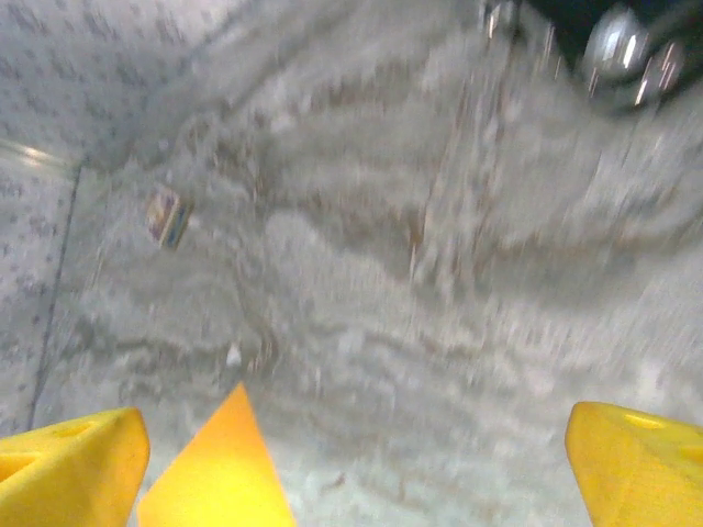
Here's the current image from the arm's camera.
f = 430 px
[request] Which is at less depth: the point at (502, 87) or the point at (153, 41)? Reply in plain English.
[reply] The point at (502, 87), by the look of it.
[request] Camera distance of the point at (145, 87)? Reply in plain English.
[reply] Its depth is about 64.3 centimetres.
[request] How far into the scene is the point at (489, 199), counting from the camera? Reply in plain English.
[reply] Depth: 25.1 centimetres.
[request] What's the camera's distance to the point at (381, 52)? Reply in plain English.
[reply] It's roughly 34.1 centimetres from the lens.
[request] Along the viewing direction, how far away is the point at (120, 415)? Reply in plain English.
[reply] The depth is 8.6 centimetres.
[request] Determine whether the point at (255, 489) is positioned at a distance of less than 10 centimetres from the camera.
[reply] No.
